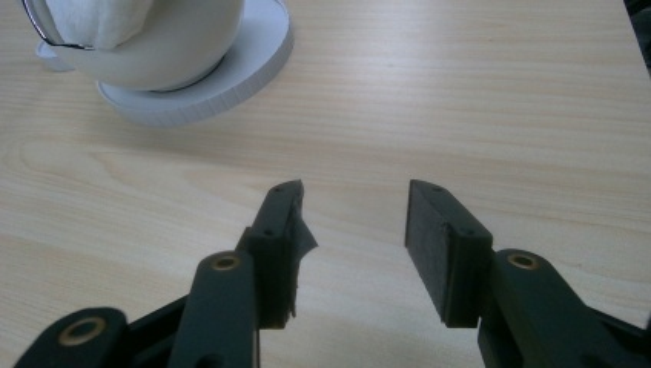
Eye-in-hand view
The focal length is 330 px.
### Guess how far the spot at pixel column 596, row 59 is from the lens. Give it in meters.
about 0.208m

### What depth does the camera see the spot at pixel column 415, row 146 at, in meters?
about 0.196m

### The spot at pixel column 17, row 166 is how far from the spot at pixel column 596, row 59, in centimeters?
about 40.6cm

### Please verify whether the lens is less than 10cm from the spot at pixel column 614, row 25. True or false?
false

